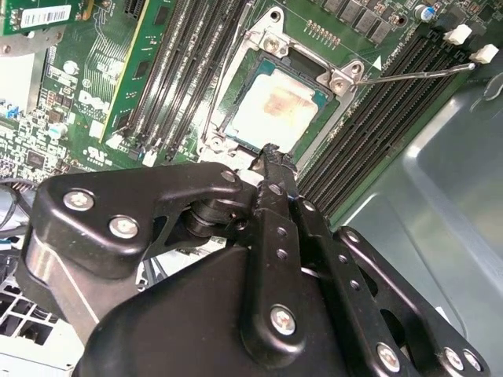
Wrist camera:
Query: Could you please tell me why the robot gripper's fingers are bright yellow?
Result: The gripper's fingers are actually black, not bright yellow.
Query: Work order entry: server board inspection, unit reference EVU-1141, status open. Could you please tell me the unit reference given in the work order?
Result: The unit reference in the work order is EVU-1141.
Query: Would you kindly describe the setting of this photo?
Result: It shows the inside of an open computer or server case, with a circuit board mounted in it.
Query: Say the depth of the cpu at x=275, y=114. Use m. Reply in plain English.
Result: 0.191m, roughly.
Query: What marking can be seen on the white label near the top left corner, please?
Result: A barcode
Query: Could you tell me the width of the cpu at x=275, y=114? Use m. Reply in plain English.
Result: It's about 0.044m across.
